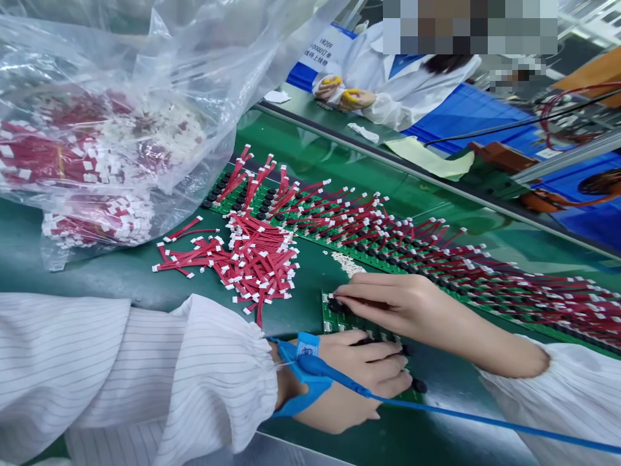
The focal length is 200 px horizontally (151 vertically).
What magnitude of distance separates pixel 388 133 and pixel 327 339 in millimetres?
1014

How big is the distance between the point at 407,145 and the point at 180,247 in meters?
0.883

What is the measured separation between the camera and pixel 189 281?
0.564ft

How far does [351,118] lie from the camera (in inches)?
33.45

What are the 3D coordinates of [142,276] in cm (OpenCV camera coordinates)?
(-14.9, 5.6, 14.9)

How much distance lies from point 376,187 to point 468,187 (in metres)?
0.381

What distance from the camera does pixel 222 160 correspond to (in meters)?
0.226

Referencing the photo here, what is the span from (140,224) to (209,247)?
0.077 meters

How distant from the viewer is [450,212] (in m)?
0.913

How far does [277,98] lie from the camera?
0.590 meters

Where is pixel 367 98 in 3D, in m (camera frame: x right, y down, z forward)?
(0.169, -0.588, 0.790)

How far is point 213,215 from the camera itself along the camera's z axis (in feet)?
0.755

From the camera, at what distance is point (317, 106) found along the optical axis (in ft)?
2.551

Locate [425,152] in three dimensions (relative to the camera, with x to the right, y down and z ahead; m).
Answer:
(0.339, -0.349, 0.860)

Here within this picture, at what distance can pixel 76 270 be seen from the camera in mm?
119

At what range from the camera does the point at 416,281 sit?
0.681ft
